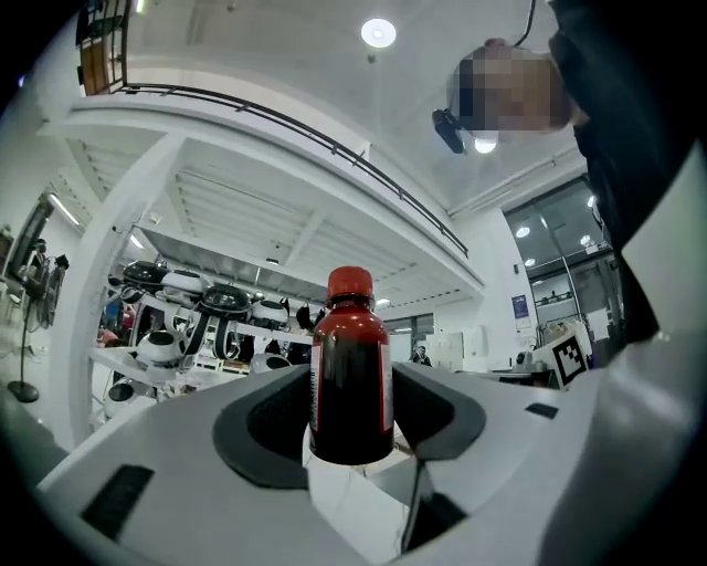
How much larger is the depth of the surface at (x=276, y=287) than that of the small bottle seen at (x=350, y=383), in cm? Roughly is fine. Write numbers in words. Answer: One hundred thirty-four centimetres
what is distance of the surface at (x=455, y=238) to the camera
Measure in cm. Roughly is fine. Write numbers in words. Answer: Three hundred thirty-four centimetres
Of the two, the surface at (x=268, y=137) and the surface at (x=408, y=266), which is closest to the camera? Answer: The surface at (x=268, y=137)
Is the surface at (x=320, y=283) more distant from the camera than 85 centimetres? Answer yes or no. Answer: Yes
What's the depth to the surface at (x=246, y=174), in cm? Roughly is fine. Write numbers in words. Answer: One hundred eighteen centimetres
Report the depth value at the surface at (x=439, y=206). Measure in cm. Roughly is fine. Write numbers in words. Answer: Three hundred eighty-four centimetres
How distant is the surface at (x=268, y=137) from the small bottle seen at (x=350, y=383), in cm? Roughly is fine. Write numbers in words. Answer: One hundred seventy-six centimetres
